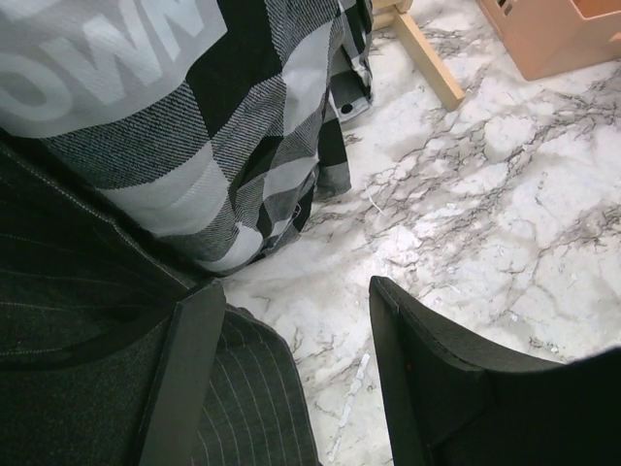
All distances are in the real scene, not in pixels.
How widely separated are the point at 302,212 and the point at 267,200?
12.7cm

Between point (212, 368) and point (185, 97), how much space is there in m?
0.209

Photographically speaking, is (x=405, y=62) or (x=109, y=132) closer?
(x=109, y=132)

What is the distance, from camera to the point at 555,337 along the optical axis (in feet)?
1.177

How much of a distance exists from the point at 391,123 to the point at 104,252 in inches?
13.80

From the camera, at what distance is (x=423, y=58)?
0.427 m

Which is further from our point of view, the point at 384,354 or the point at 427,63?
the point at 427,63

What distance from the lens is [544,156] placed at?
1.387ft

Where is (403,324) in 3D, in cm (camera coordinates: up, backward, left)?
(-2.2, -9.6, -2.2)

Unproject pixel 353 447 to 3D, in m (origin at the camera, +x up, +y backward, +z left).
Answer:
(-0.172, -0.311, -0.033)

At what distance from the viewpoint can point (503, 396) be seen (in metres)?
0.047

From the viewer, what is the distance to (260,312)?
33.6cm

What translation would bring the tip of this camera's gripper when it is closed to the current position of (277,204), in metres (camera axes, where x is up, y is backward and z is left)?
(0.040, -0.094, 0.016)

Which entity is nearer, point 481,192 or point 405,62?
point 481,192

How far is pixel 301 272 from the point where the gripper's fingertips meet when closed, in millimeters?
203

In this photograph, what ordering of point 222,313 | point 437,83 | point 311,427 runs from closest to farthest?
point 222,313 < point 311,427 < point 437,83

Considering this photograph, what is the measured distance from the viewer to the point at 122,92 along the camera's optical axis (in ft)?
0.268

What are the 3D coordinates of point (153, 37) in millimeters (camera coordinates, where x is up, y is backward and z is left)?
(43, -81, 34)

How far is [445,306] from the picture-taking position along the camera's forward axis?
356mm

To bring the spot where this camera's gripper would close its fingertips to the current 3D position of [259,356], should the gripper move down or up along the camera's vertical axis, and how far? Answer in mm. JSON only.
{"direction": "down", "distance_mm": 63}

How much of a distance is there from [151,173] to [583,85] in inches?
21.49

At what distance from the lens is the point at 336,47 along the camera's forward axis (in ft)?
0.540

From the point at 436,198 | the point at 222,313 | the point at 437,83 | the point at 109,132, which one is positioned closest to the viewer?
the point at 109,132

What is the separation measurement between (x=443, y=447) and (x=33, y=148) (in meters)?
0.109

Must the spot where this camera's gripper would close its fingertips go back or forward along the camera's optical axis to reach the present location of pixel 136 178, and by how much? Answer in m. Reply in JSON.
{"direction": "back", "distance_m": 0.045}

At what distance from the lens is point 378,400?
1.064 ft

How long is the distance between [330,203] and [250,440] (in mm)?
218
